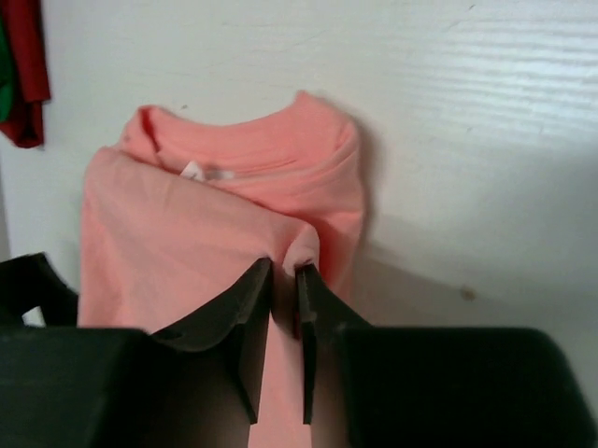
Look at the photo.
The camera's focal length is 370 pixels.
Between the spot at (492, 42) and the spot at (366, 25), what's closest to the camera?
The spot at (492, 42).

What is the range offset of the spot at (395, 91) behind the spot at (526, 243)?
About 0.021 metres.

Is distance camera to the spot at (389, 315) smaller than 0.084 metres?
No.

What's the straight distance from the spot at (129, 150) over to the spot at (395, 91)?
About 0.195 metres.

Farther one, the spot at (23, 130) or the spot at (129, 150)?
The spot at (23, 130).

